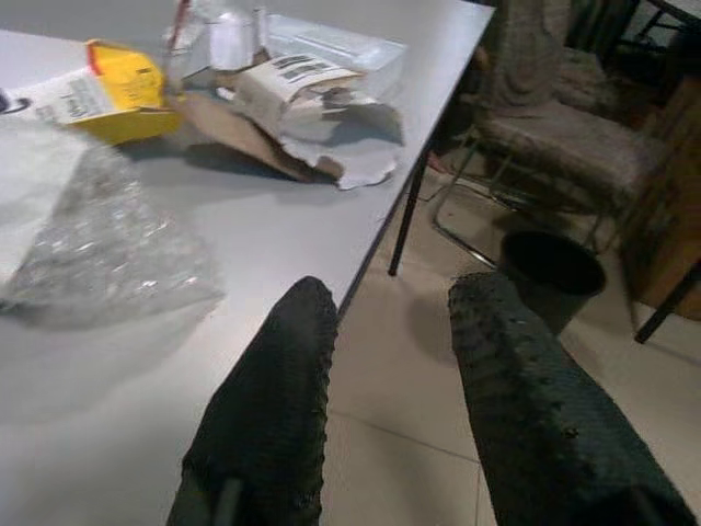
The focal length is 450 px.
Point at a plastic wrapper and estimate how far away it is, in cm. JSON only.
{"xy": [111, 260], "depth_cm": 17.1}
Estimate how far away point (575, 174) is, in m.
1.063
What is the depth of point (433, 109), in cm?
40.3
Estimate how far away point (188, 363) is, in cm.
16.9
